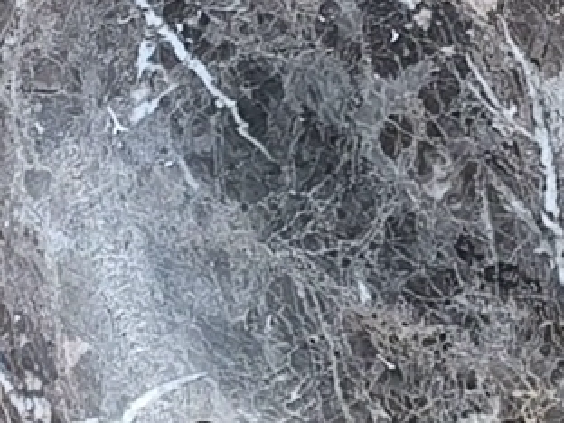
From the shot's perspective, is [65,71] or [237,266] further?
[65,71]

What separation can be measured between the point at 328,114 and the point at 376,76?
0.090ft

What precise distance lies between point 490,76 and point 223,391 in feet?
0.576

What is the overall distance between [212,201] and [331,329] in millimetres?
76

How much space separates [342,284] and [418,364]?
0.145 feet

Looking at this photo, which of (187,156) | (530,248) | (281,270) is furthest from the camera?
(187,156)

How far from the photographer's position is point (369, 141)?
0.259m

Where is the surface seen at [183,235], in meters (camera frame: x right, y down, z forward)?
(-0.043, 0.011, 0.270)

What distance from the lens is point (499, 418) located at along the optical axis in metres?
0.223

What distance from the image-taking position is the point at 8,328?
280 mm

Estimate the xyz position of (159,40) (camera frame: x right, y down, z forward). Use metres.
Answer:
(-0.062, -0.083, 0.296)

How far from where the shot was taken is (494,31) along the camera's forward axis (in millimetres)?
257

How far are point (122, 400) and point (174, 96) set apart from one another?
0.140 meters

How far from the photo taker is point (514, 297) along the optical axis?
0.761 ft

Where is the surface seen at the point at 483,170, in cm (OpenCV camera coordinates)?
(8.3, -1.6, 24.5)

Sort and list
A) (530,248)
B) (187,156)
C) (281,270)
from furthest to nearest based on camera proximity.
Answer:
1. (187,156)
2. (281,270)
3. (530,248)

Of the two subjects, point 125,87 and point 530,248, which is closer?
point 530,248

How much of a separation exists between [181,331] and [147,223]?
0.051 meters

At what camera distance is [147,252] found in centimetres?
27.2

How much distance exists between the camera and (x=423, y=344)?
236 mm

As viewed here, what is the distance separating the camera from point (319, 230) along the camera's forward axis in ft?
0.842

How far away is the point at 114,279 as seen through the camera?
0.896 ft
